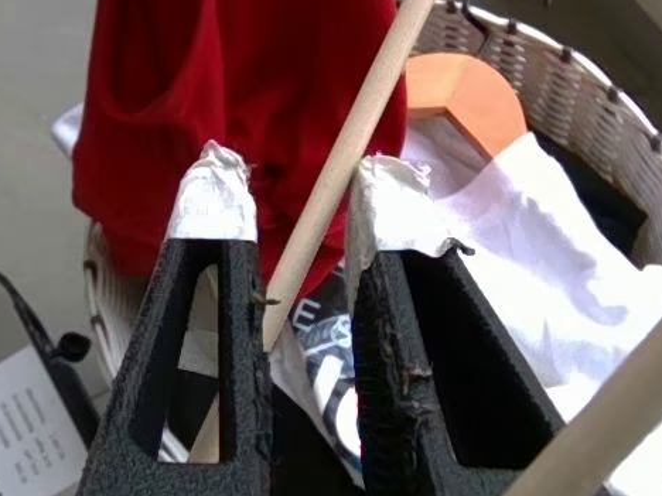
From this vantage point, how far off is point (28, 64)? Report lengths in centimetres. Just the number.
102.6
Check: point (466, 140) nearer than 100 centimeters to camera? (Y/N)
Y
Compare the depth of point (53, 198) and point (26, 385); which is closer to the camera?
point (26, 385)
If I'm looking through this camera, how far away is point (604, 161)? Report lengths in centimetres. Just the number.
61.4
